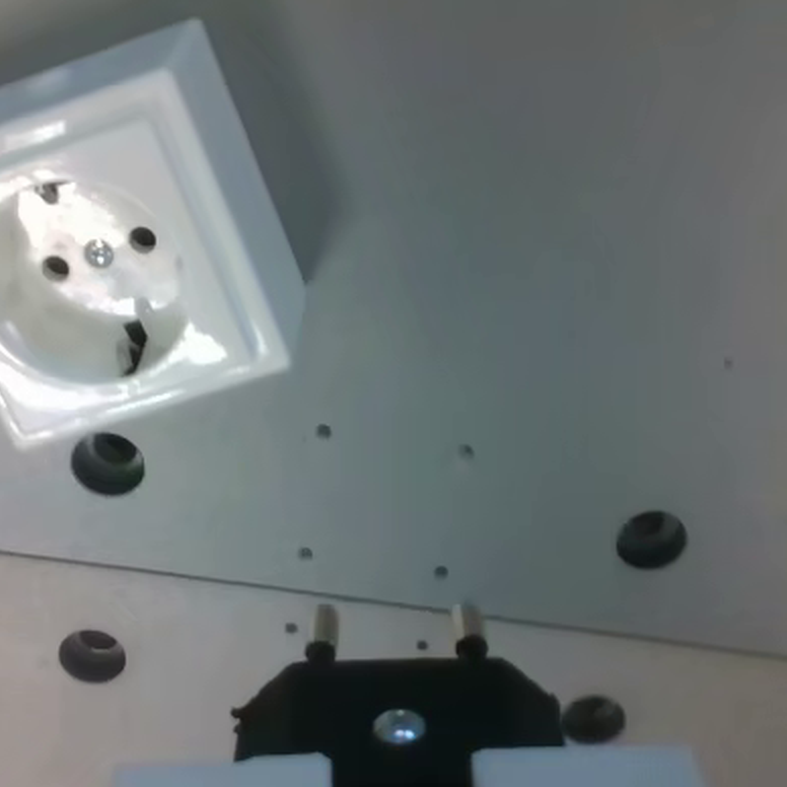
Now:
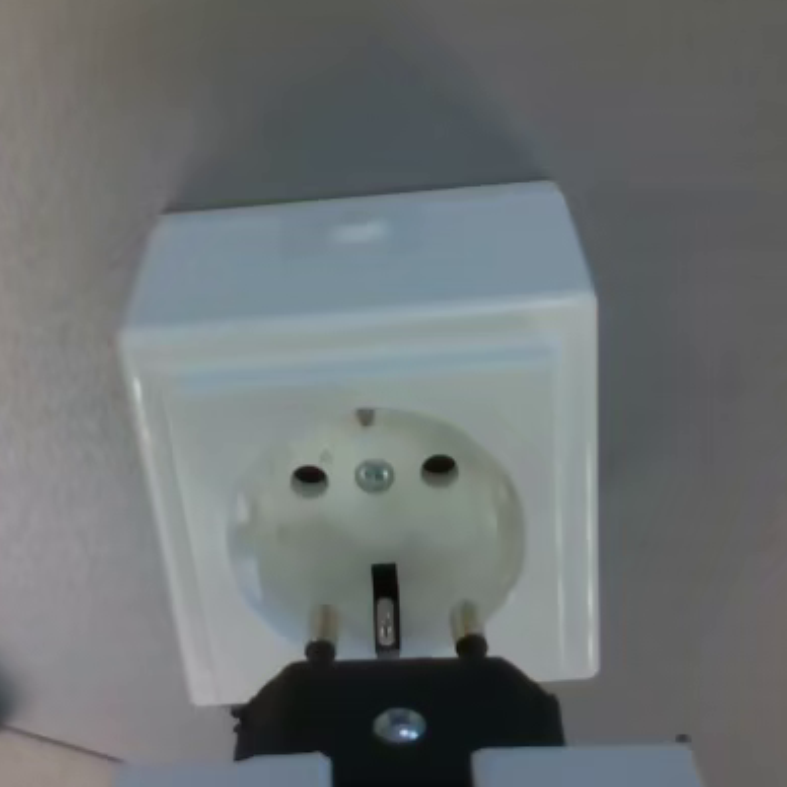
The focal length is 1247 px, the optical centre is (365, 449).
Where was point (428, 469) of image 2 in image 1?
[137, 241]
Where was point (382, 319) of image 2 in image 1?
[32, 121]
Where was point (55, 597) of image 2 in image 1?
out of view
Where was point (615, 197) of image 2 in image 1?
[250, 20]
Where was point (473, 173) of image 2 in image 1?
[142, 26]
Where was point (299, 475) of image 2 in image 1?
[48, 265]
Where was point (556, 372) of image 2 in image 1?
[159, 131]
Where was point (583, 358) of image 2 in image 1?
[177, 117]
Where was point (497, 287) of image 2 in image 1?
[111, 83]
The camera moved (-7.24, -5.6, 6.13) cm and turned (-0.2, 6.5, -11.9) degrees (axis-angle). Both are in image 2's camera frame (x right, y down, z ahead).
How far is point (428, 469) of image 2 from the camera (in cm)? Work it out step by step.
Match in image 1: (137, 241)
Lens distortion: small
Without the rotation = (137, 241) rotated by (0.2, -6.5, 11.9) degrees = (38, 173)
Shift in x = 38 - 428 = -390 px
Pixels from centre = 38 - 365 = -327 px
Depth = (focal length × move right - pixels from centre × move ahead) / shift = (1247 × (-7.24) - (-327) × 6.13) / (-390) = (-9028.28 - (-2004.51)) / (-390) = -7023.77 / (-390) = 18.0 cm
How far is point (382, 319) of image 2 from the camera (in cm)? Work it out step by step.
Match in image 1: (32, 121)
Lens distortion: small
Without the rotation = (32, 121) rotated by (0.2, -6.5, 11.9) degrees = (-45, 26)
Shift in x = -45 - 382 = -427 px
Pixels from centre = -45 - 365 = -410 px
Depth = (focal length × move right - pixels from centre × move ahead) / shift = (1247 × (-7.24) - (-410) × 6.13) / (-427) = (-9028.28 - (-2513.3)) / (-427) = -6514.98 / (-427) = 15.3 cm
